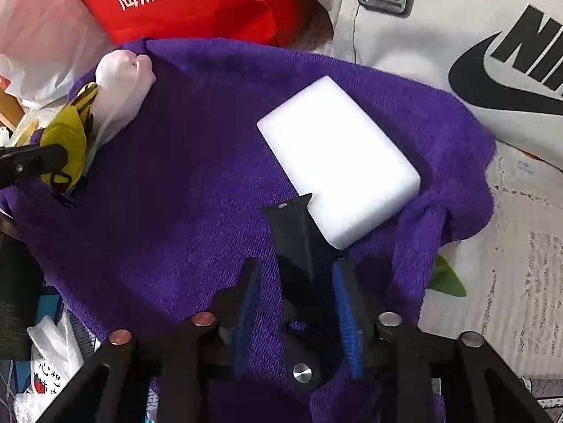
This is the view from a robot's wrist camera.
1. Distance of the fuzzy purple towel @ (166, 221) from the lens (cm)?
16.3 cm
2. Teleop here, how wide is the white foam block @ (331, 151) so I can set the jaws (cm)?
4.8 cm
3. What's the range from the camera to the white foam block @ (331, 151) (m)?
0.127 m
